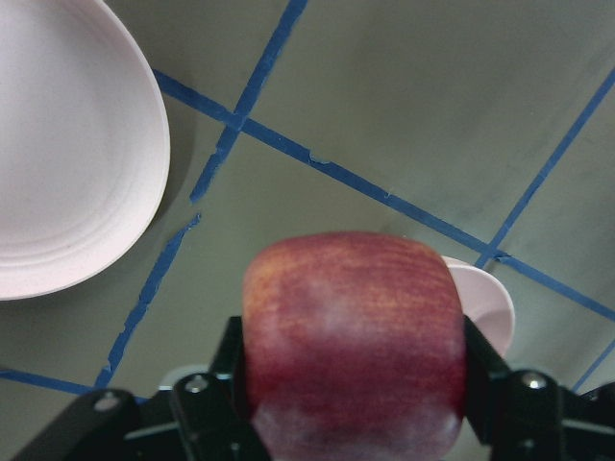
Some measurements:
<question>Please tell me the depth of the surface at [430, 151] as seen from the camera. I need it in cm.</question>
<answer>33.3 cm.</answer>
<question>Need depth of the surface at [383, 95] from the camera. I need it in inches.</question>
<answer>12.0 in.</answer>
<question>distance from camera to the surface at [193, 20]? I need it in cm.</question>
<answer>25.8 cm, roughly.</answer>
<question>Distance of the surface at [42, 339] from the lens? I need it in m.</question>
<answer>Roughly 0.318 m.</answer>
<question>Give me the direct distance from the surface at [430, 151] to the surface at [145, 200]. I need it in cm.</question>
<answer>Straight line: 20.2 cm.</answer>
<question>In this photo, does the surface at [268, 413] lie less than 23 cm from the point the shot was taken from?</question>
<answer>Yes</answer>
